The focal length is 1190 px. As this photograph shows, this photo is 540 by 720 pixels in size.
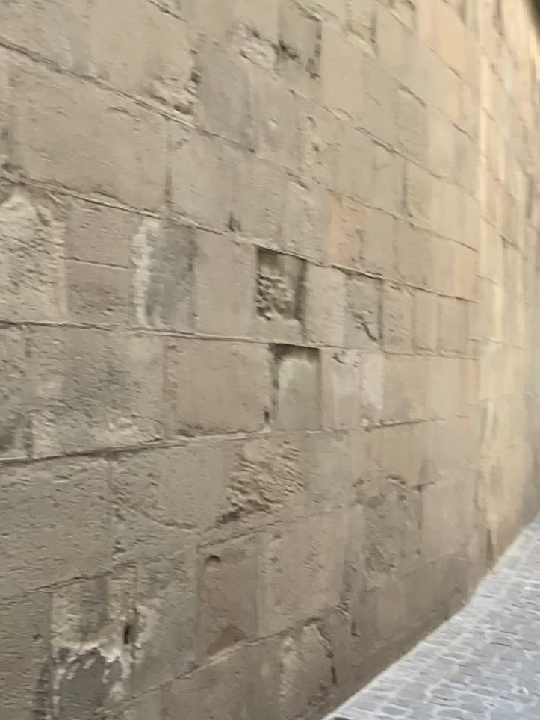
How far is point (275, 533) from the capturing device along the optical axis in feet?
12.9

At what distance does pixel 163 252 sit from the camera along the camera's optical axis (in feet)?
10.5

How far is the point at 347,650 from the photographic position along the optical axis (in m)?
4.61

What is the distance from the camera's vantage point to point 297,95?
420 cm

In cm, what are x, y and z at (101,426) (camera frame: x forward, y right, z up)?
(289, -41, -16)

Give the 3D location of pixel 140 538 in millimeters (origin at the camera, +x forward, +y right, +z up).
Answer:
(3073, -334, -463)

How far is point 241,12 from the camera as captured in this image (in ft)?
12.2

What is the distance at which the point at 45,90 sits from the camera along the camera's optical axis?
268 cm

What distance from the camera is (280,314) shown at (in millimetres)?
3999

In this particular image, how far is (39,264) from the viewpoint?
265cm

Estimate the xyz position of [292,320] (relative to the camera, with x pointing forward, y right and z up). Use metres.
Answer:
(4.10, 0.08, 0.14)

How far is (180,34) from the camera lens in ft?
10.8
